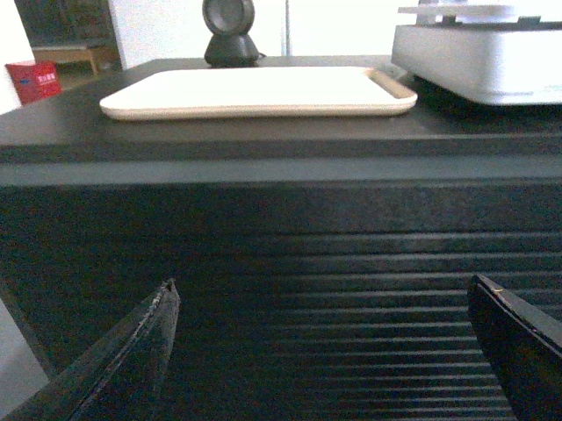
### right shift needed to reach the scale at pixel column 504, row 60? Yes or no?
Yes.

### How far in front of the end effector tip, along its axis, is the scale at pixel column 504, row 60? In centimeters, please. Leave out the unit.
21.9

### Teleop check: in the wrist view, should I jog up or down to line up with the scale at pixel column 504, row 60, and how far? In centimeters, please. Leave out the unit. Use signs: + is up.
+3.7

